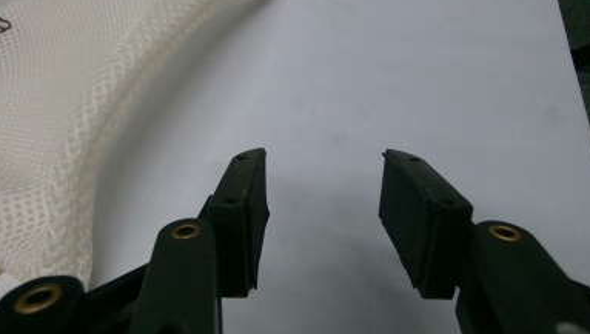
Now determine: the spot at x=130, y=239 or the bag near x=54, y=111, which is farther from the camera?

bag near x=54, y=111

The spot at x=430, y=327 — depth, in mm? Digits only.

107

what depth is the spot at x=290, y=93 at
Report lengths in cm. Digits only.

17.6

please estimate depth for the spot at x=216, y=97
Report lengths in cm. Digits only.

18.1

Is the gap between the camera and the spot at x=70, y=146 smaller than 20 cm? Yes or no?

yes

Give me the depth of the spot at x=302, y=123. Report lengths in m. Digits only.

0.163

